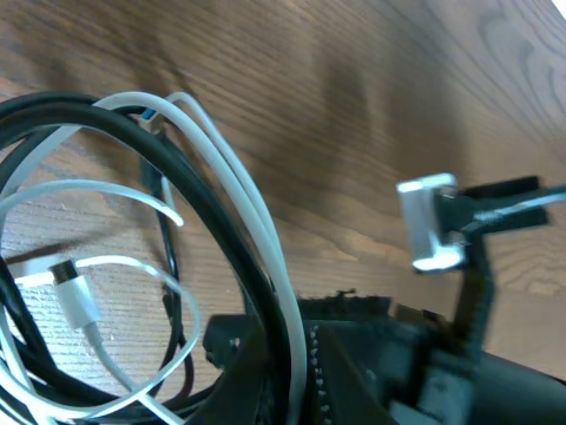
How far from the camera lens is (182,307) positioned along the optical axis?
0.253 m

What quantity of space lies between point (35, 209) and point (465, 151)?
1.256 feet

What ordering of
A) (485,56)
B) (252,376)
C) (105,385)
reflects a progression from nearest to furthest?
(252,376) < (105,385) < (485,56)

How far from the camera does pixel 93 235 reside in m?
0.216

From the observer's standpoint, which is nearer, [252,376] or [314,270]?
[252,376]

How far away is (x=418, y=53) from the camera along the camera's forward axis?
1.094 feet

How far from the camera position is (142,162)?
0.728 ft

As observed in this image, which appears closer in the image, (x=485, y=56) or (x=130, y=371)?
(x=130, y=371)

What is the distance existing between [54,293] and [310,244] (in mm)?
174

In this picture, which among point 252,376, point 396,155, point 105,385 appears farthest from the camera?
point 396,155

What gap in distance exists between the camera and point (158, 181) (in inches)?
8.96

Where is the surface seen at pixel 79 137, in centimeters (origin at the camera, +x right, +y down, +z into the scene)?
(-10.7, -3.9, 20.3)

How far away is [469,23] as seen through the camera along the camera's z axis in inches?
14.44

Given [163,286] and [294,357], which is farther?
[163,286]

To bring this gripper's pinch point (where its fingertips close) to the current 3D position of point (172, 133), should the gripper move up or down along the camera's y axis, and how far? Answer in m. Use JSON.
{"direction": "up", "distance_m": 0.074}

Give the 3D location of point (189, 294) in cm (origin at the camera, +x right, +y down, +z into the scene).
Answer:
(-5.9, 5.2, 24.6)

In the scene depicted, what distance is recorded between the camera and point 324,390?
0.219 ft

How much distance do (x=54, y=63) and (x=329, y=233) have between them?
21.4cm

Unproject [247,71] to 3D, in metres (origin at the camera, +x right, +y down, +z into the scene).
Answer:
(-0.023, -0.091, 0.249)

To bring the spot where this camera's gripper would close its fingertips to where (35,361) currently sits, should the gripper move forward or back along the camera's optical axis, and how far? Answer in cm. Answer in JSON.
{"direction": "forward", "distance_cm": 2.8}

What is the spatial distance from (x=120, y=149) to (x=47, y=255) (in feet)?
0.224

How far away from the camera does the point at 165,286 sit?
0.244 meters

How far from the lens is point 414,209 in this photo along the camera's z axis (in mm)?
161

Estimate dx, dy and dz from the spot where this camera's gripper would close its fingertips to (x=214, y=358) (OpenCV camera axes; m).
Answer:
(-0.031, 0.028, 0.067)

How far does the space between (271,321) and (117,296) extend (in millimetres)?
178

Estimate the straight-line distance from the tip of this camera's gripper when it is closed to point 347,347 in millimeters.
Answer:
43

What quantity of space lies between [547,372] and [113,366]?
0.735m
